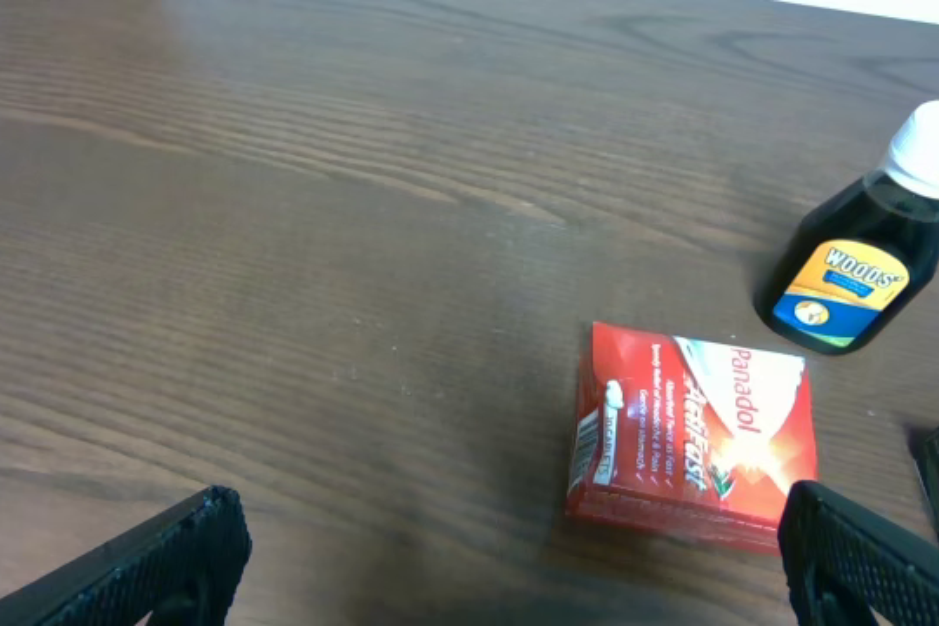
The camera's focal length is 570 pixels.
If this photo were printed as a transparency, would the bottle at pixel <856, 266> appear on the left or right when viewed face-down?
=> left
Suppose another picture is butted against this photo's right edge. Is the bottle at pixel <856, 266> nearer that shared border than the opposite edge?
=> yes
